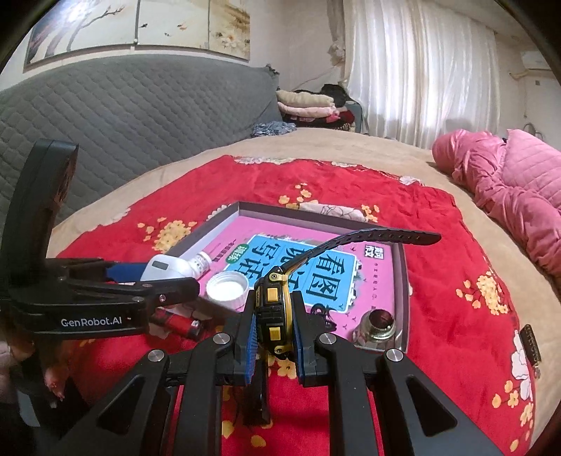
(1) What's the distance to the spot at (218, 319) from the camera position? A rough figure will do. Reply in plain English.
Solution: The spot at (218, 319) is at a depth of 223 mm.
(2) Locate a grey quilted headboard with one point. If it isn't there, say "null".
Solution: (133, 112)
